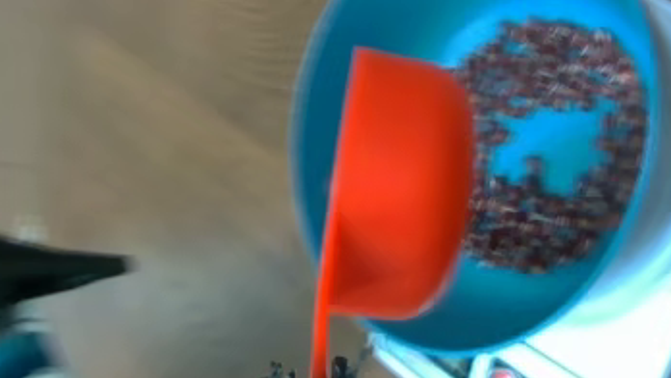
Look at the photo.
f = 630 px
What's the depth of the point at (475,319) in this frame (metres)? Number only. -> 0.248
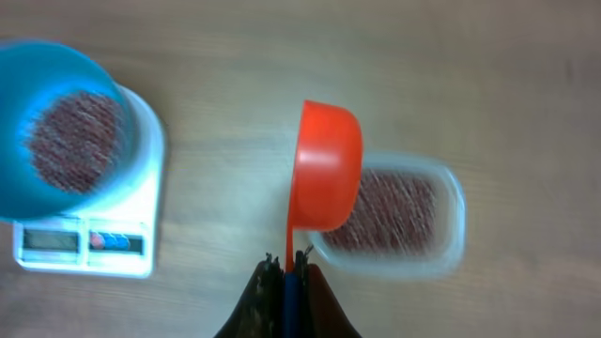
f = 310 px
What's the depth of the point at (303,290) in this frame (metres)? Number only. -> 0.074
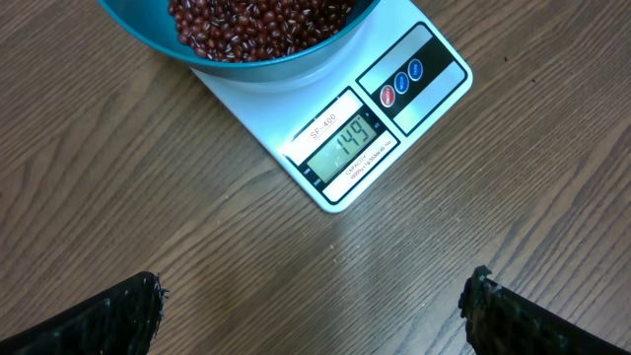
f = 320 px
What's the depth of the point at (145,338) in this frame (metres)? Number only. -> 0.089
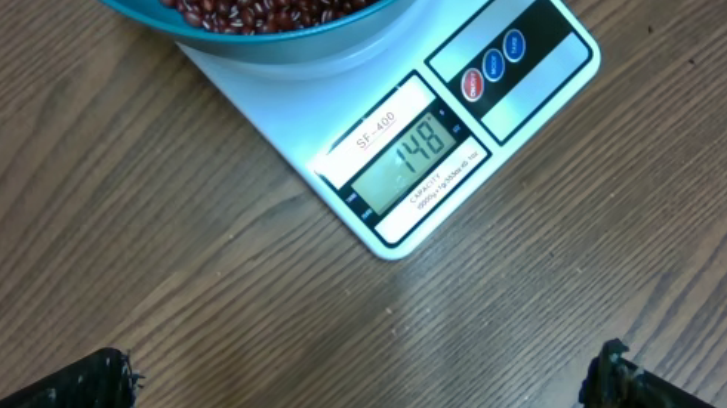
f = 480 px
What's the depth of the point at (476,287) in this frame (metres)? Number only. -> 0.240
